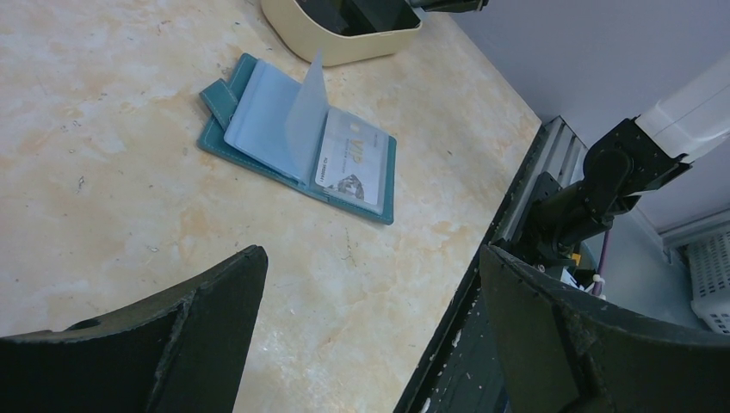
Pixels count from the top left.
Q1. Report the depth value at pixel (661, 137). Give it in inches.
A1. roughly 13.1 in

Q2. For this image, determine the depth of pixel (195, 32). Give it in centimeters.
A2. roughly 29.6 cm

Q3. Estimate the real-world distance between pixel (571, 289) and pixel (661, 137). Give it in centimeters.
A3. roughly 32.5 cm

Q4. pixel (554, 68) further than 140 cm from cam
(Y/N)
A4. N

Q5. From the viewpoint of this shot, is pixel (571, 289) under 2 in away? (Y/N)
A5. N

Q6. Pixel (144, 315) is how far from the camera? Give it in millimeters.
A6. roughly 79 mm

